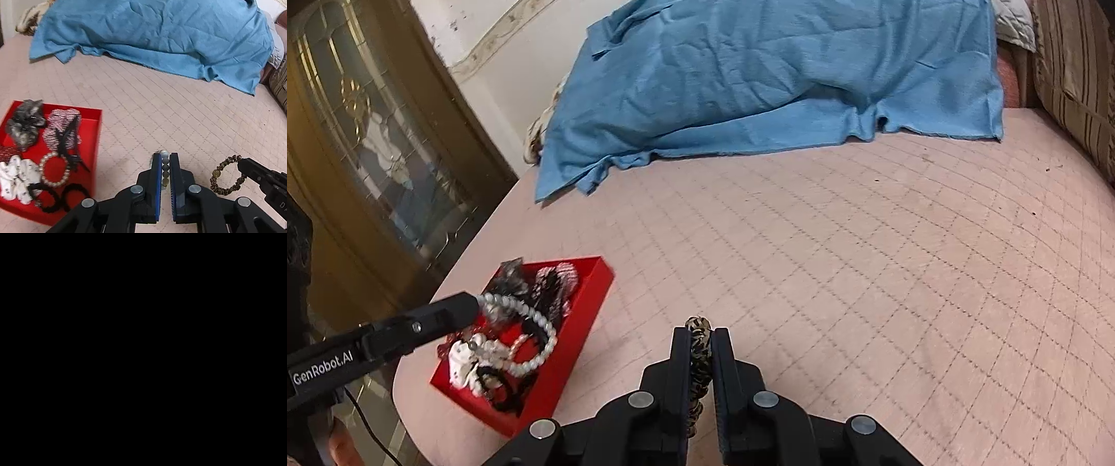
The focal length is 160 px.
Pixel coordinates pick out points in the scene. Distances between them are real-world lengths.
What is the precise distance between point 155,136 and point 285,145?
0.479 meters

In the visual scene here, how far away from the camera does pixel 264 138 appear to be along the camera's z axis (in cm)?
39.0

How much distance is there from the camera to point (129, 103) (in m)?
0.392

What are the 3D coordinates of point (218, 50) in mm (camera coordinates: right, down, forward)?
(278, -253, 510)

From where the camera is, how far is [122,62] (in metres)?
0.514

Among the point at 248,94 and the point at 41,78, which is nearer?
the point at 41,78

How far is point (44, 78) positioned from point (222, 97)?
22.80 inches

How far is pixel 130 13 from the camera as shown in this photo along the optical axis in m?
0.461

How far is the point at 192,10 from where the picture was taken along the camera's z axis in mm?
435

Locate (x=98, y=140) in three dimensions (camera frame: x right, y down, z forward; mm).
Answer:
(-87, 46, 294)

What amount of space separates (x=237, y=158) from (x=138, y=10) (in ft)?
1.719

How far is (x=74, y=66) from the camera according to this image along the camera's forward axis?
18.04 inches

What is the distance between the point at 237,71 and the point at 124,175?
59.5 cm

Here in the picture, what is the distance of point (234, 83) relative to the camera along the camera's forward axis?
0.557 meters

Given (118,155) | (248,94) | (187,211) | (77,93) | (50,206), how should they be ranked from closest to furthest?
(187,211) → (50,206) → (118,155) → (77,93) → (248,94)

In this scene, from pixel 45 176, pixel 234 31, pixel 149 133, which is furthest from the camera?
pixel 234 31

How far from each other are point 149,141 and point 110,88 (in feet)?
0.610

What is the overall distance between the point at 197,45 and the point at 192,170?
42.4 cm

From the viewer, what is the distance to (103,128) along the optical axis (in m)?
0.331

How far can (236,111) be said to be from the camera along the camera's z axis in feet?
1.478

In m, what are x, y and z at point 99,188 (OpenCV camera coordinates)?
(-0.080, 0.123, 0.248)

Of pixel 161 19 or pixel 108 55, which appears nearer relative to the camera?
pixel 161 19

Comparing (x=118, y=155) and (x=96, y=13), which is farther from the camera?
(x=96, y=13)
